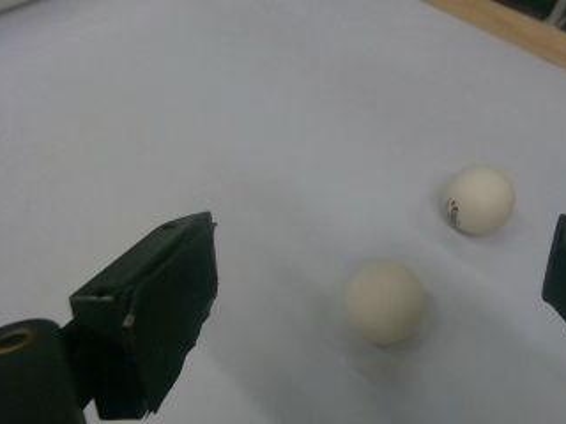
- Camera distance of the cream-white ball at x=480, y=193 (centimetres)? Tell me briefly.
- The camera is 21.2 cm from the cream-white ball at x=480, y=193.
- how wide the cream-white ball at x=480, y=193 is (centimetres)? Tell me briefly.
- About 3.6 cm, judging by the image.
